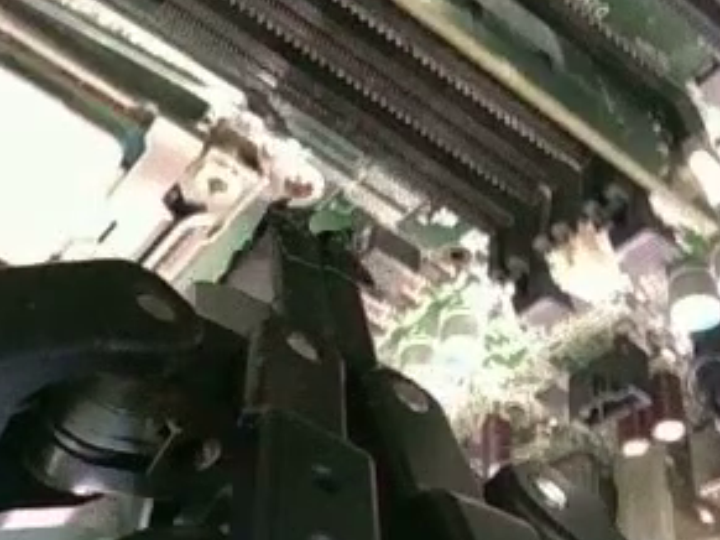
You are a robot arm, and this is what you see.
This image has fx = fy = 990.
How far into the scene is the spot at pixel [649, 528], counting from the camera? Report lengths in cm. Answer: Maybe 19.9 centimeters.
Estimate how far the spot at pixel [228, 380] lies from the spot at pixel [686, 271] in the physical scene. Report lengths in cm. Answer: It comes to 9.4 centimeters.
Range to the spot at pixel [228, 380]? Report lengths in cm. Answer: Looks like 11.6 centimeters.
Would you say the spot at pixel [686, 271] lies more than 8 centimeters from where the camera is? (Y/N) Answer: Y
